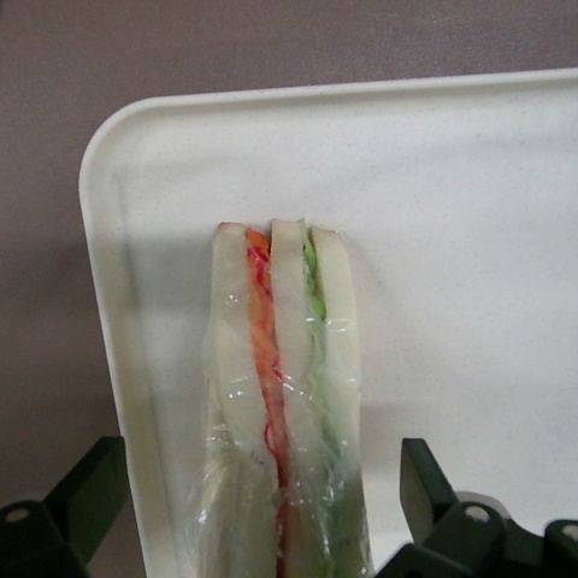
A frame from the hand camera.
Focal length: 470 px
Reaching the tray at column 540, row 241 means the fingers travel 10.5 cm to the right, 6.9 cm up and 2.8 cm forward.
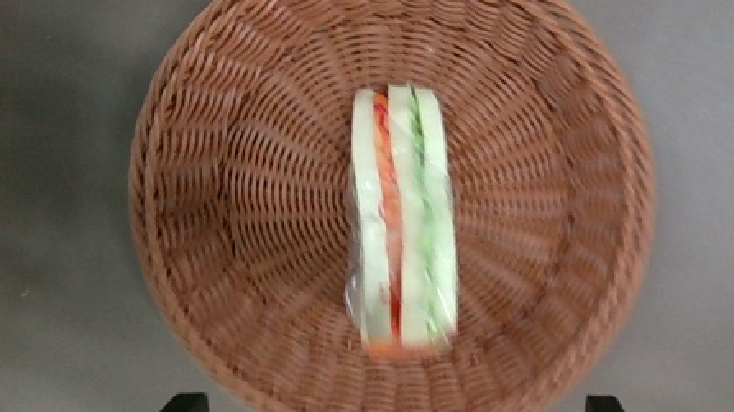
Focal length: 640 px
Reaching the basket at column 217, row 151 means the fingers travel 13.0 cm to the left, 4.4 cm up and 24.0 cm forward.
